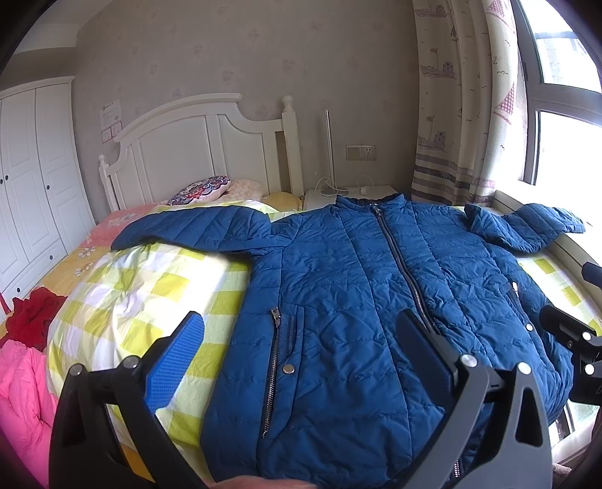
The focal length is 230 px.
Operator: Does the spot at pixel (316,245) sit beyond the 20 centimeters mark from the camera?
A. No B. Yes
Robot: B
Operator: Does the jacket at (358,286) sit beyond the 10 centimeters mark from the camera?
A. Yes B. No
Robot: A
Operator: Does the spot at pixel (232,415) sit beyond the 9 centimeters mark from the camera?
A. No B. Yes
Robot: B
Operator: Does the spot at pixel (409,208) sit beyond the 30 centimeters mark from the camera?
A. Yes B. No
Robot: A
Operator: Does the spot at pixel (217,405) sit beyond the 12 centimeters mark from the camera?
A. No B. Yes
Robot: B
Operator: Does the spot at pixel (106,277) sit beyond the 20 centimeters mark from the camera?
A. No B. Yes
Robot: B
